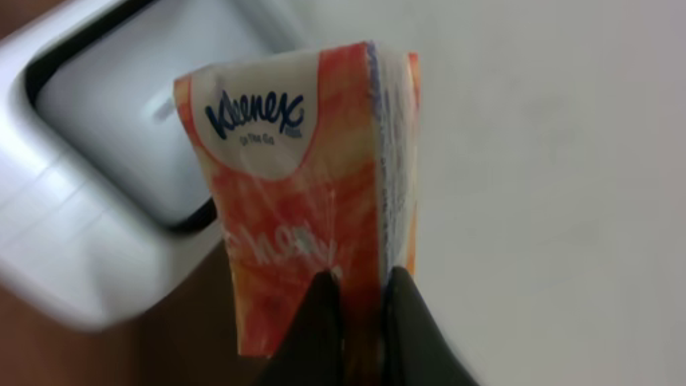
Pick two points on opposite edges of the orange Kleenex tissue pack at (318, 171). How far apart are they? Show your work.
Physical size ≈ 5.4 cm
Edge pixels: (289, 52), (357, 325)
Size in pixels = sqrt((357 - 289)^2 + (325 - 52)^2) = 281 px
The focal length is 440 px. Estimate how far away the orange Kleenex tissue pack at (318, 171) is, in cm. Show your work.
Depth = focal length * physical size / size in pixels = 440 * 5.4 / 281 = 8.5 cm
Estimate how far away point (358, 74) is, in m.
0.076
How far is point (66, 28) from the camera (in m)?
0.126
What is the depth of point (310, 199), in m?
0.086
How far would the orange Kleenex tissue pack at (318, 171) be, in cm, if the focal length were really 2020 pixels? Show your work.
Depth = focal length * physical size / size in pixels = 2020 * 5.4 / 281 = 38.8 cm
